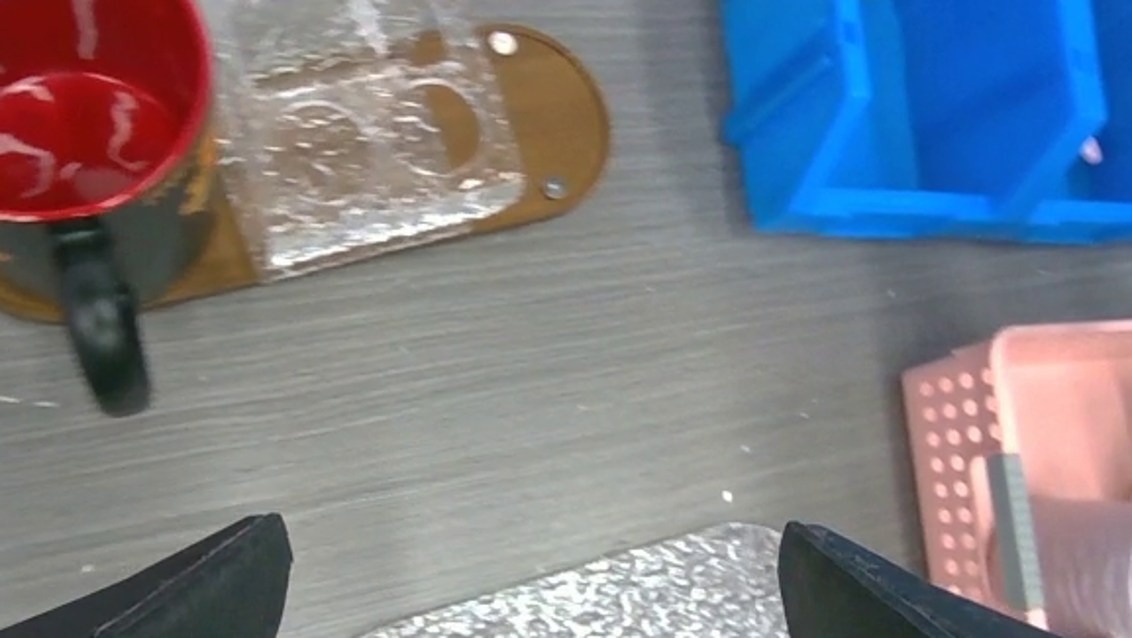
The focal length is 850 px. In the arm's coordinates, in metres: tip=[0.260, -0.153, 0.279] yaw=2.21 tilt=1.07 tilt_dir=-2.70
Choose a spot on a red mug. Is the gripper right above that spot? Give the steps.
Red mug: at (10, 95)
Where the gripper would land: (346, 558)
Error right in the picture: about -0.141 m
Error up in the picture: about 0.174 m
Picture right, in the arm's axes = (cos(yaw), sin(yaw)) = (cos(2.21), sin(2.21)) = (-0.597, 0.803)
Picture up, in the arm's axes = (-sin(yaw), cos(yaw)) = (-0.803, -0.597)
Move = error right * picture right + error up * picture up = -0.141 * (-0.597, 0.803) + 0.174 * (-0.803, -0.597) = (-0.056, -0.217) m
New position = tip + move = (0.260, -0.153) + (-0.056, -0.217) = (0.204, -0.370) m
Distance to move = sqrt((-0.056)^2 + (-0.217)^2) = 0.224 m
Lined up (within 0.02 m)? 0.224 >= 0.02, so no
